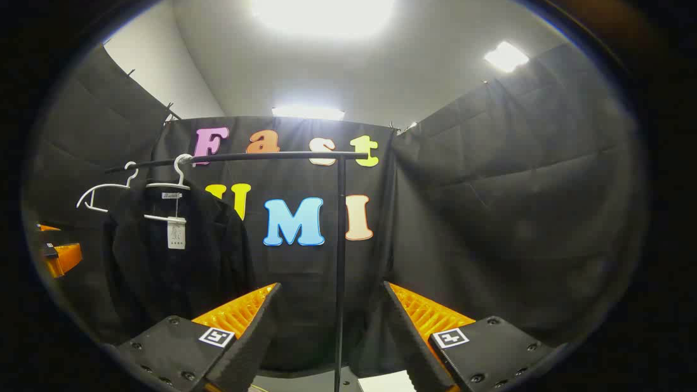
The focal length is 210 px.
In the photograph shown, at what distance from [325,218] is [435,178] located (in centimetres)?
62.7

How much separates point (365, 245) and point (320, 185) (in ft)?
1.53

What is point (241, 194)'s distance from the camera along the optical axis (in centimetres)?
106.8

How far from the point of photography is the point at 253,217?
1.04 m

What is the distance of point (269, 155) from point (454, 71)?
2.64m

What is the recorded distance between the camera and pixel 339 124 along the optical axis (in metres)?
1.38

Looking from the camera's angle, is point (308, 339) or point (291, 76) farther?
point (291, 76)

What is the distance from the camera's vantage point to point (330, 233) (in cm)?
108.5

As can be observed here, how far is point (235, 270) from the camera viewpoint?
0.46 meters

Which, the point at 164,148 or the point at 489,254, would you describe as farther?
the point at 164,148

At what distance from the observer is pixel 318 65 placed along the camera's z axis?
1.90m

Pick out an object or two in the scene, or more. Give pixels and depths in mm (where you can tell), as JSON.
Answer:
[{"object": "rail", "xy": [258, 155], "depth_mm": 411}, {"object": "bare hanger", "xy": [101, 195]}, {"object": "jacket", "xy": [175, 266], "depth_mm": 351}]

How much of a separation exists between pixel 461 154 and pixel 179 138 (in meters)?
1.73

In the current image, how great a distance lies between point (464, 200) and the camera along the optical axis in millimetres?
727

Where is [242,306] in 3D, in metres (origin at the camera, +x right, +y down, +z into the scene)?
(-0.067, 0.081, 0.100)

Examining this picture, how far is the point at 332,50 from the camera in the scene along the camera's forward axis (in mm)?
1676

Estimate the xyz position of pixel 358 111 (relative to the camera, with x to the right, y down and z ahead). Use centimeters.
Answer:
(16.4, -143.5, 282.2)

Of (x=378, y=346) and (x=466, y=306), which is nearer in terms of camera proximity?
(x=466, y=306)
